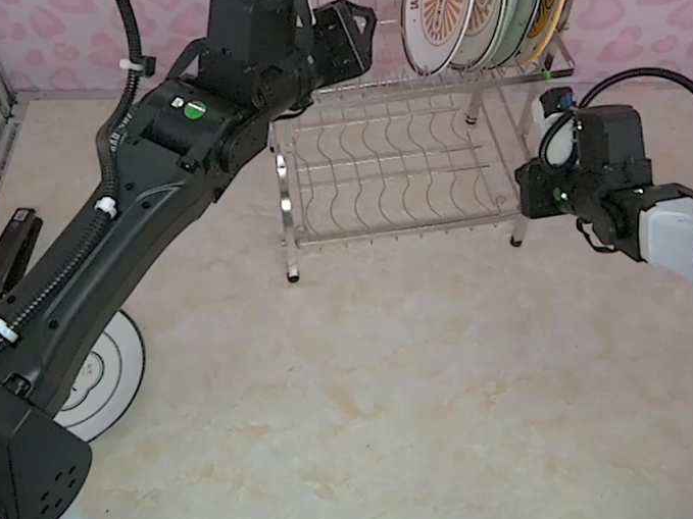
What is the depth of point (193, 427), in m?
0.893
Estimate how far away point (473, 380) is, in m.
0.925
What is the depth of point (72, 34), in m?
1.174
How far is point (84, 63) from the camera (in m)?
1.225
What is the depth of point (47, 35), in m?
1.178
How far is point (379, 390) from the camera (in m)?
0.920
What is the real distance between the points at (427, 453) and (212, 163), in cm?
51.2
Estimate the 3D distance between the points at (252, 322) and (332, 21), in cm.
48.2
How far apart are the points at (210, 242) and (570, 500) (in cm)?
54.2
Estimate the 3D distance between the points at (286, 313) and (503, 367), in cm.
27.9
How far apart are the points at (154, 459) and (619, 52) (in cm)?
90.4
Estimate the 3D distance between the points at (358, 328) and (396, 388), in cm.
9.0
